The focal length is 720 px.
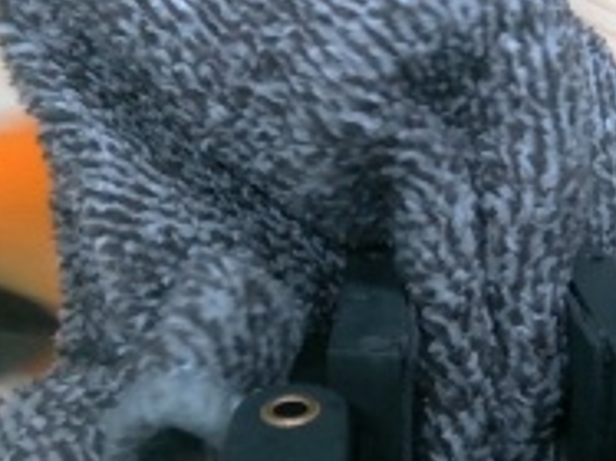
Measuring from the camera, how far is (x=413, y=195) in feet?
0.274

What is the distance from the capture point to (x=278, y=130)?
0.086 metres

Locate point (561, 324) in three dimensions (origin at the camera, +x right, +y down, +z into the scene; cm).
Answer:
(3.1, 1.1, 8.3)

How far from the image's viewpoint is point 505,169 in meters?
0.083

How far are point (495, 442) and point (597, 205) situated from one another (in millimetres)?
36

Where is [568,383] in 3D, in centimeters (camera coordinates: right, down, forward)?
(3.1, 1.8, 8.2)

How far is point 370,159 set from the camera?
0.278 feet

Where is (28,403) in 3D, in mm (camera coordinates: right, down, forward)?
(-35, 22, 97)

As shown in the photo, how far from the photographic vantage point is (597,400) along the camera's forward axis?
0.072m

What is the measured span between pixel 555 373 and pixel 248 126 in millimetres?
47

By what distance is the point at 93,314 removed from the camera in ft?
0.303

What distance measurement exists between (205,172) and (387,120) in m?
0.025

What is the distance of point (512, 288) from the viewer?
8.2 centimetres

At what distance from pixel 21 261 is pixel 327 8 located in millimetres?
59

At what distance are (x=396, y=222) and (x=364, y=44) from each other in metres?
0.021

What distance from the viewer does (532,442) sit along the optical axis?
0.081m

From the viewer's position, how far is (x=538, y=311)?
0.082 m

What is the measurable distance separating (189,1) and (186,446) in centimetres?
5.2
